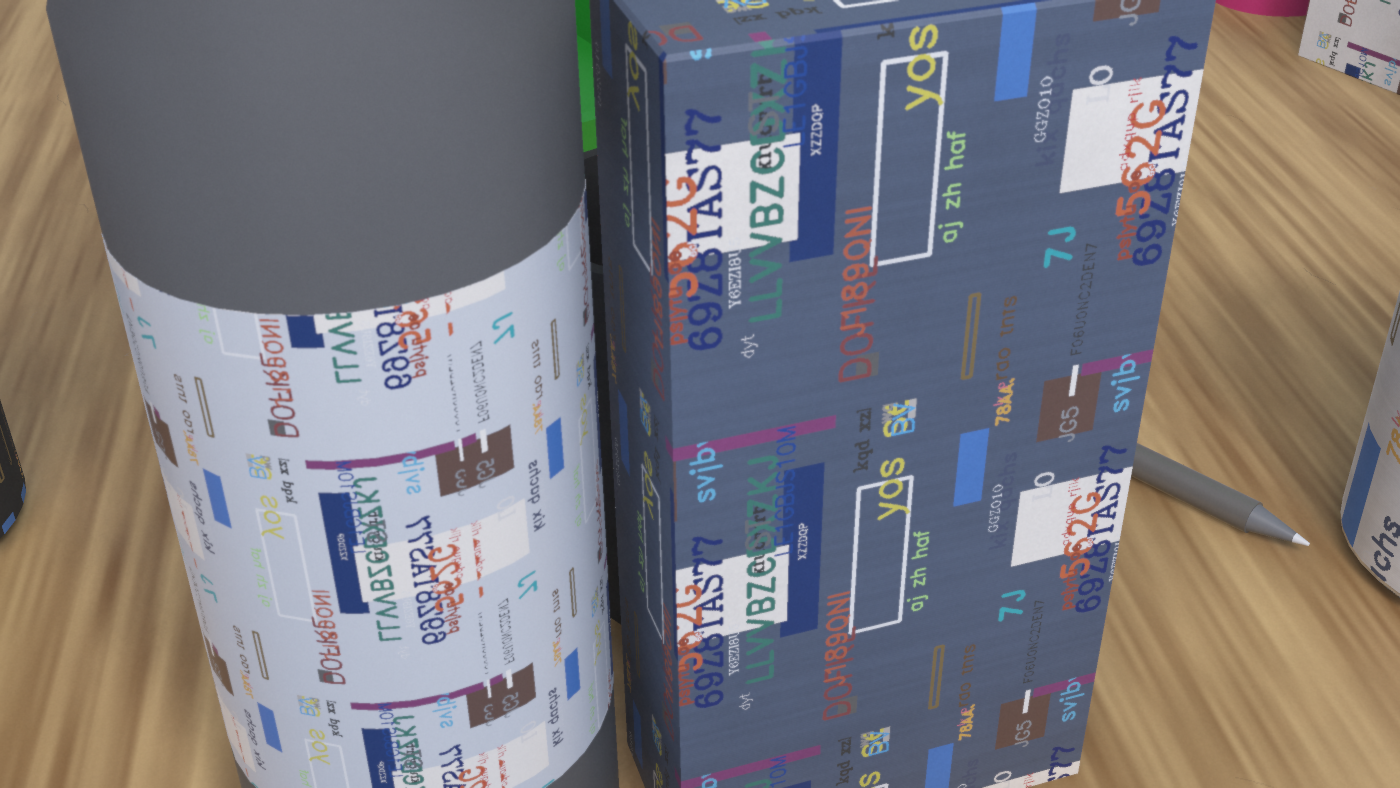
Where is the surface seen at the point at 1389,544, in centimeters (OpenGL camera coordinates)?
(16.7, -3.7, -39.1)

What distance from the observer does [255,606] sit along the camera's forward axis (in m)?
0.264

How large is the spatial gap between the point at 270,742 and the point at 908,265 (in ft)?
0.457

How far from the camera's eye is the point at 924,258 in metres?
0.261

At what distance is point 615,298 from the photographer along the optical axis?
0.937 feet

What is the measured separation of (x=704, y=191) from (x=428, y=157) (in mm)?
43

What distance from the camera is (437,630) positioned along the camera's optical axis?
0.868 ft

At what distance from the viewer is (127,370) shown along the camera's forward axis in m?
0.488

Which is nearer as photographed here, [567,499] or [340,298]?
[340,298]

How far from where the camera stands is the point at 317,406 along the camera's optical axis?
0.236m

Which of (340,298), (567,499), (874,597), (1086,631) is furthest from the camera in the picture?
(1086,631)

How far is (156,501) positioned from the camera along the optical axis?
435 millimetres

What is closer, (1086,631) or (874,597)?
(874,597)

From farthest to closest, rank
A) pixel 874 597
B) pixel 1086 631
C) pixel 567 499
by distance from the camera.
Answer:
pixel 1086 631 > pixel 874 597 > pixel 567 499

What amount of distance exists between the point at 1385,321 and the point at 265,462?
383 millimetres

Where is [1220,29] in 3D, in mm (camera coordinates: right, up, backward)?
(226, 158, -700)

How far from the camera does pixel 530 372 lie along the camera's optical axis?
25.0 cm

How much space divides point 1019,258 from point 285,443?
122 mm

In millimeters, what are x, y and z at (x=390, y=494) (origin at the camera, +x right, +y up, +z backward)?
(-47, -15, -247)

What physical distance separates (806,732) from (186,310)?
5.84 inches

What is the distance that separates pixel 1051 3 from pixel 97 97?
0.454ft

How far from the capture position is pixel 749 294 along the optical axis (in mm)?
254

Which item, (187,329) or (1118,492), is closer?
(187,329)
